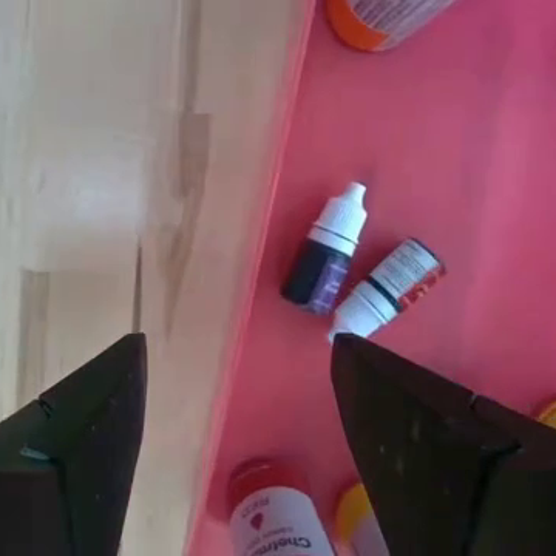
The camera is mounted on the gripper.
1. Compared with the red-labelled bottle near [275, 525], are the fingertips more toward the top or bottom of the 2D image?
top
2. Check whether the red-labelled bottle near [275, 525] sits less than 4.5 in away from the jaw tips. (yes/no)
yes
